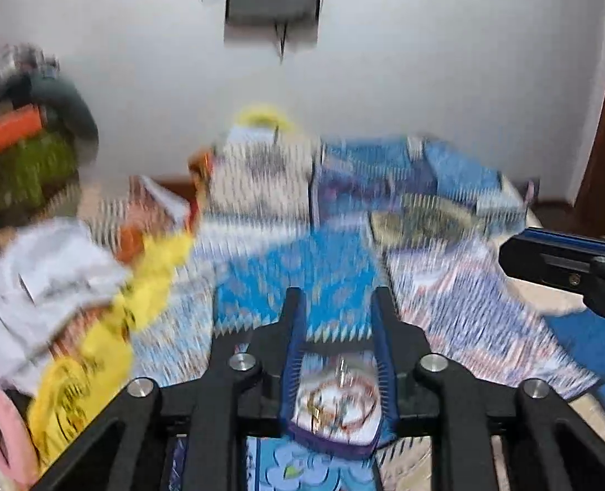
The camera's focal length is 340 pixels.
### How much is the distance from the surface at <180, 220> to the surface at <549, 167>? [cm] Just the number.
216.2

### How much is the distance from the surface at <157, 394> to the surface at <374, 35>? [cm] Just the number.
162.0

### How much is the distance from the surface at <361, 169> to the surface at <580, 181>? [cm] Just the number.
198.7

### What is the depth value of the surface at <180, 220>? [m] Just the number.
1.016

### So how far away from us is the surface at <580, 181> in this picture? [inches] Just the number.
68.7

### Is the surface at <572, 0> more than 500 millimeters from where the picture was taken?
yep

